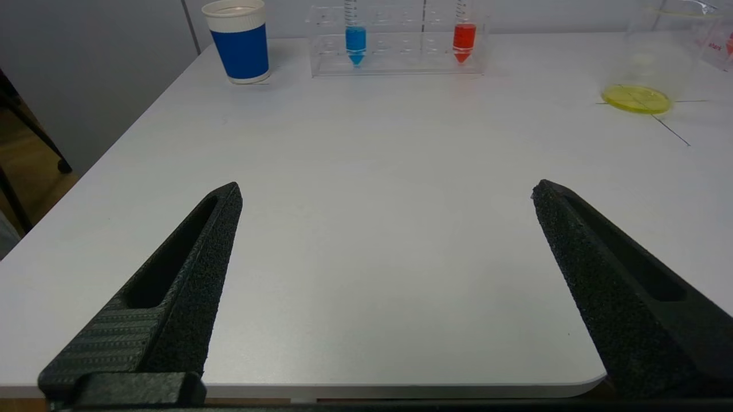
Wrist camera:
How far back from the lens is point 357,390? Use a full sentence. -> The z-distance from the camera to point 357,390 is 21.1 centimeters.
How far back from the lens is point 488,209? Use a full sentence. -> The z-distance from the camera to point 488,209 is 31.4 centimeters.
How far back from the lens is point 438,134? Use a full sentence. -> The z-distance from the camera to point 438,134 is 40.5 centimeters.
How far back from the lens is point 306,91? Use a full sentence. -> The z-distance from the camera to point 306,91 is 49.8 centimeters.
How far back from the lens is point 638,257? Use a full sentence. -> The z-distance from the camera to point 638,257 is 8.4 centimeters.
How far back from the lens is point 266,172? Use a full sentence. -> The z-distance from the camera to point 266,172 is 36.4 centimeters.
